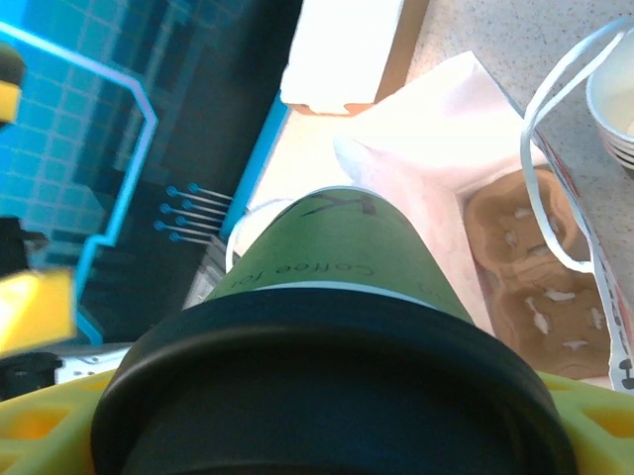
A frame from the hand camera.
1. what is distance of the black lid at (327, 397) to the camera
Its depth is about 2.0 inches.
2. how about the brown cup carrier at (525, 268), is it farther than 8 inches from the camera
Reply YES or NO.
YES
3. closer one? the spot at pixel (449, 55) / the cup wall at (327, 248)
the cup wall at (327, 248)
